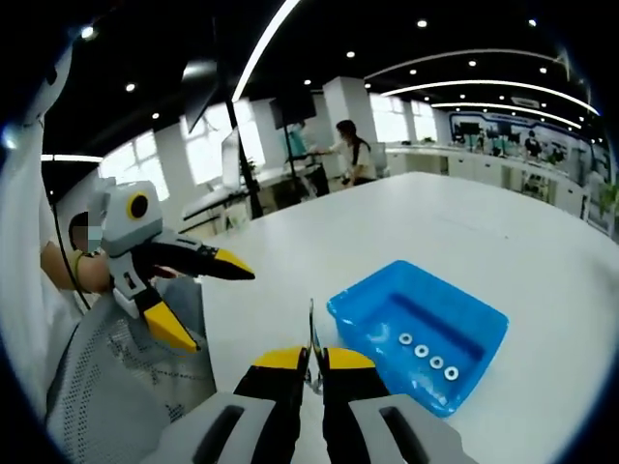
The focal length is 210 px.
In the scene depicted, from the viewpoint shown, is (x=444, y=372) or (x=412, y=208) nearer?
(x=444, y=372)

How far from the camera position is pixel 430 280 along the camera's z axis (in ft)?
0.68

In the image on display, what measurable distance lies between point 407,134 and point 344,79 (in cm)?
276.6

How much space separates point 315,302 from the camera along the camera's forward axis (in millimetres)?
292

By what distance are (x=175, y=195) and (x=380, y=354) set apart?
4451 millimetres

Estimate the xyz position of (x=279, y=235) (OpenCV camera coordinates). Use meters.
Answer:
(-0.089, -0.033, 0.546)

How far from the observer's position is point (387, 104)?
13.820 ft

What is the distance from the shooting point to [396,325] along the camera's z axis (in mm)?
220

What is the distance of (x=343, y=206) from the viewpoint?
2.162ft

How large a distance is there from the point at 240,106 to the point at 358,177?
3.27 meters

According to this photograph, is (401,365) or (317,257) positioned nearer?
(401,365)

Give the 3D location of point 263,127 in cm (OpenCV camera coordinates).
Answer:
(-103.8, -258.5, 373.9)

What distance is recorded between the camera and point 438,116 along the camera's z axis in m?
4.72

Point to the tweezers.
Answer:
(312, 333)

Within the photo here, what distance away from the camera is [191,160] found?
10.838 feet

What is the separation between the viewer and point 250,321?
27.8cm

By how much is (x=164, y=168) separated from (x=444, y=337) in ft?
15.05
